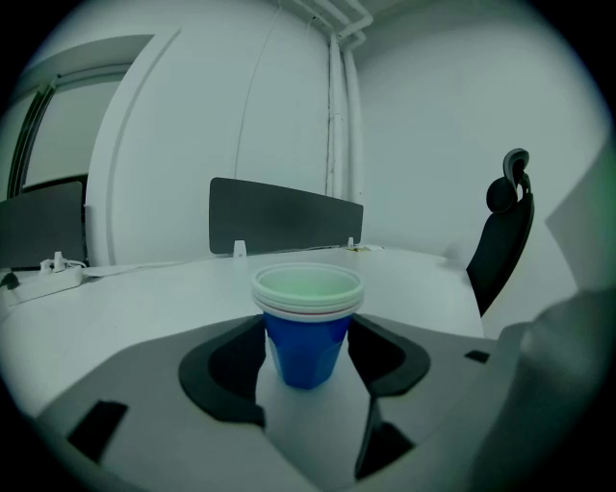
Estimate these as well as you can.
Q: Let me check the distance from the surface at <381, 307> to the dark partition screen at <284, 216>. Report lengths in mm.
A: Close to 439 mm.
